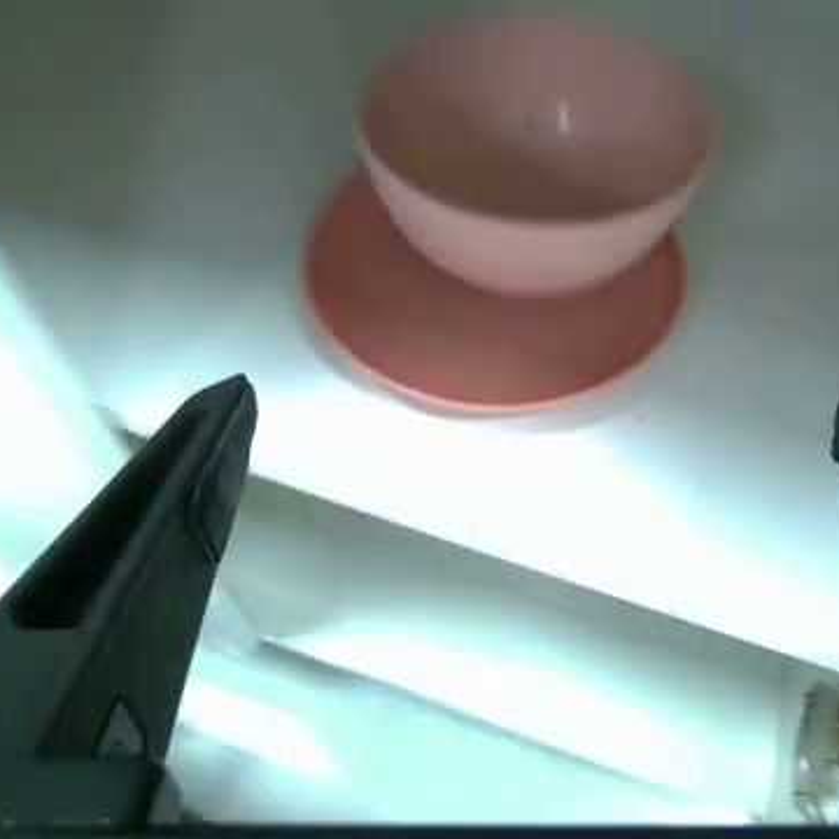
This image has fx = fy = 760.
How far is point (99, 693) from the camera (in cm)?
7.3
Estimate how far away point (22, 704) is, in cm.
6.6
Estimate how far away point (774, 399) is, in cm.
30.6
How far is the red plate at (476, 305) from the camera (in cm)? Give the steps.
Real size ≈ 14.6 cm
Endpoints: (307, 274), (660, 340)
Apparent size = √((660 - 307)² + (340 - 274)²) = 359 px
Depth = focal length · real size / apparent size = 760 · 14.6 / 359 = 30.9 cm
